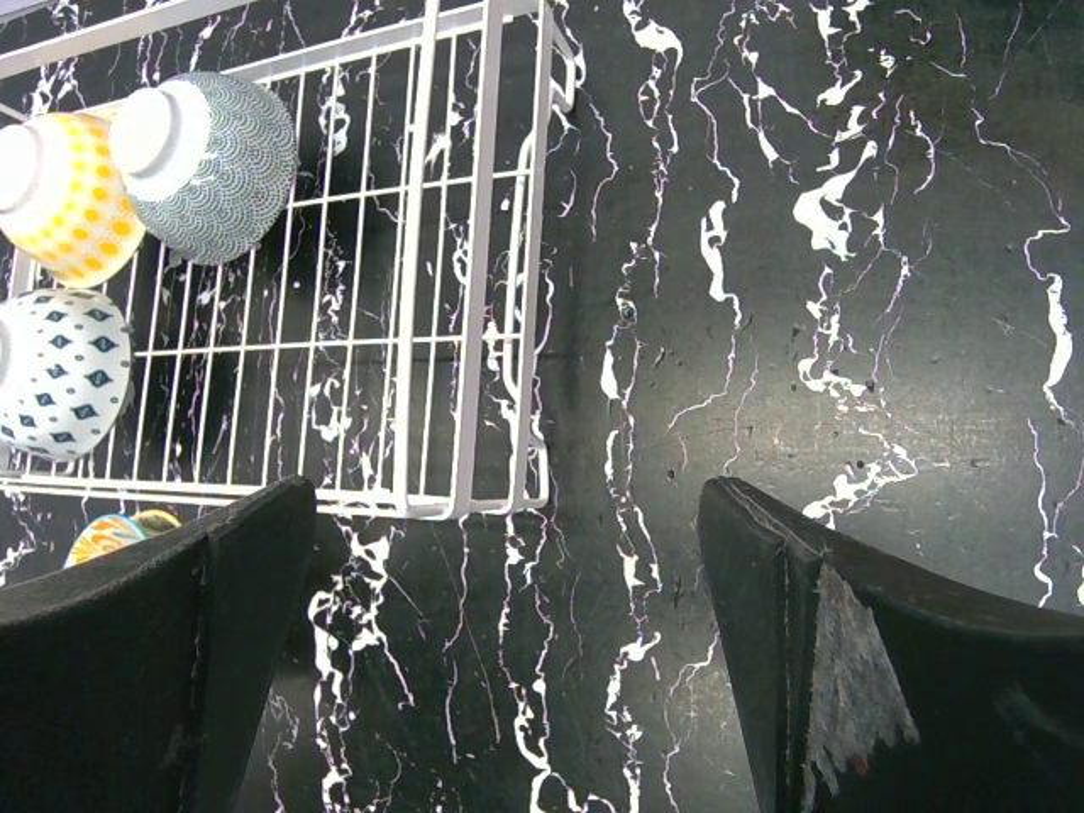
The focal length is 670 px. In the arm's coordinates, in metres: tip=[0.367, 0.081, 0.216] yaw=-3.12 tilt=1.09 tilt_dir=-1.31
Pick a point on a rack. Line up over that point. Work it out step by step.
Rack: at (356, 356)
Going straight down, the gripper lands at: (683, 503)
Gap right in the picture ≈ -0.198 m
Gap up in the picture ≈ 0.093 m
Picture right, in the arm's axes = (cos(yaw), sin(yaw)) = (cos(-3.12), sin(-3.12)) = (-1.000, -0.022)
Picture up, in the arm's axes = (-sin(yaw), cos(yaw)) = (0.022, -1.000)
Move = gap right × picture right + gap up × picture up = -0.198 × (-1.000, -0.022) + 0.093 × (0.022, -1.000) = (0.200, -0.089) m
New position = tip + move = (0.367, 0.081) + (0.200, -0.089) = (0.567, -0.008) m
Distance to move = √(0.200² + (-0.089)²) = 0.219 m
Already lined up (within 0.02 m)? 0.219 ≥ 0.02, so no
